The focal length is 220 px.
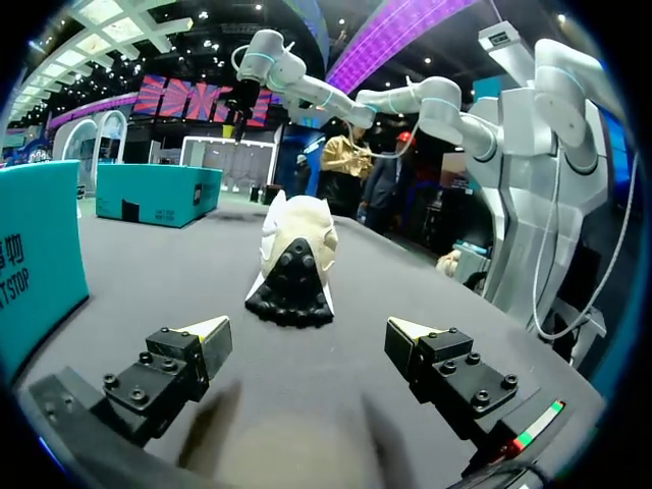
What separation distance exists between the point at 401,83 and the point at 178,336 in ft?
18.427

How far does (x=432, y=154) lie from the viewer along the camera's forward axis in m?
4.480

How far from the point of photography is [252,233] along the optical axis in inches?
19.40

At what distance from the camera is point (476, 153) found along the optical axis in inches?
21.05

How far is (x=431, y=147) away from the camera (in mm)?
4491

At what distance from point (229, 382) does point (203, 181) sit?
0.554 meters

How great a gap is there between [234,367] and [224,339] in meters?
0.064

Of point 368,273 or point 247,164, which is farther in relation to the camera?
point 247,164

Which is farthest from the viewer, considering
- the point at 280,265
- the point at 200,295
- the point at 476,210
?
the point at 476,210

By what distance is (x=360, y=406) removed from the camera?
0.116 metres

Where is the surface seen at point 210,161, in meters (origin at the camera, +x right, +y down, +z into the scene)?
(-3.029, -2.302, 5.168)

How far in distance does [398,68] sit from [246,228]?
17.418 ft

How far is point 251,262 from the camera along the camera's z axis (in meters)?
0.333

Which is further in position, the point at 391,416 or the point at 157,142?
the point at 157,142

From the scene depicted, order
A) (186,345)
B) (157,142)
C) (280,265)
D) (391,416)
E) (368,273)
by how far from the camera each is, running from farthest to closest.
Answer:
(157,142) → (368,273) → (280,265) → (391,416) → (186,345)

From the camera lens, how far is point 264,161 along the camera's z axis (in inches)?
220.67

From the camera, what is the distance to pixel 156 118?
3.802 meters

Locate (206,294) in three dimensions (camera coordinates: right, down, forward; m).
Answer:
(-0.127, 0.057, 0.215)

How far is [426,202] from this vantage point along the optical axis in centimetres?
468.4

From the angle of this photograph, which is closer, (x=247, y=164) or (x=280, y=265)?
(x=280, y=265)

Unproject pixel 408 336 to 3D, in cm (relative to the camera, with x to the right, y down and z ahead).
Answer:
(4.0, 4.2, 8.5)

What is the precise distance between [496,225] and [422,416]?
788mm

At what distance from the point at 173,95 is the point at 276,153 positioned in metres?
3.584
